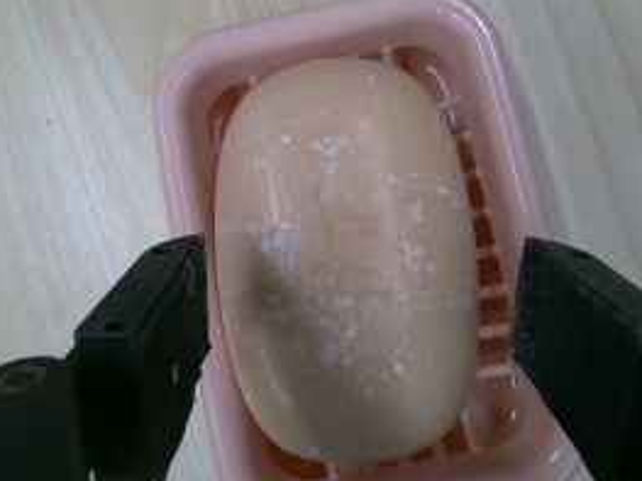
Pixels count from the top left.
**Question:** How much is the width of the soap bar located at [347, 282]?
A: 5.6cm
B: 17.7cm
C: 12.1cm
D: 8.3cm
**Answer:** A: 5.6cm

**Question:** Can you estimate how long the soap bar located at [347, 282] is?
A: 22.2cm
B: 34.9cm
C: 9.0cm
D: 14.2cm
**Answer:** C: 9.0cm

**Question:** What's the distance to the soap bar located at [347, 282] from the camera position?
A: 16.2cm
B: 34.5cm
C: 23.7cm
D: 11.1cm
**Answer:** D: 11.1cm

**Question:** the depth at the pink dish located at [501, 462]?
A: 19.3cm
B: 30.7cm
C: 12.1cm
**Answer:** C: 12.1cm

